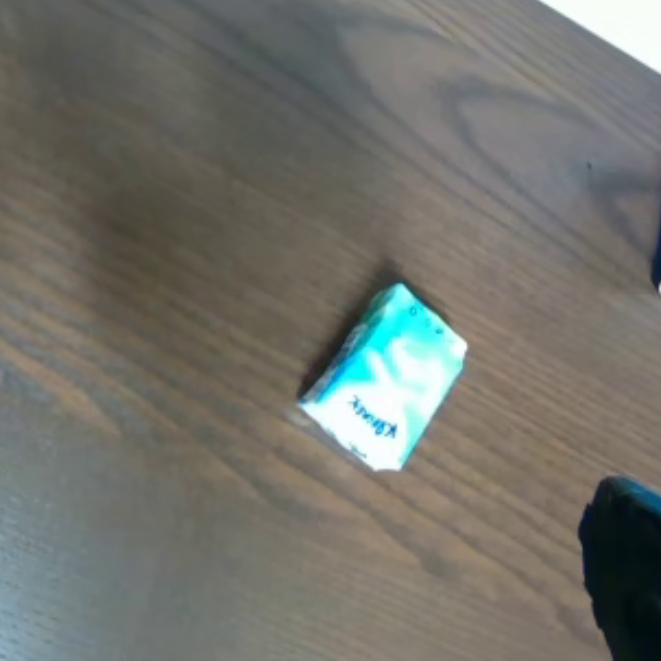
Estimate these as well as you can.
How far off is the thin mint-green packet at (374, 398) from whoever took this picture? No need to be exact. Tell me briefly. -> Measured from the camera, the thin mint-green packet at (374, 398) is 33 centimetres away.
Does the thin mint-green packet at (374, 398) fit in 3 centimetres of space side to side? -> no
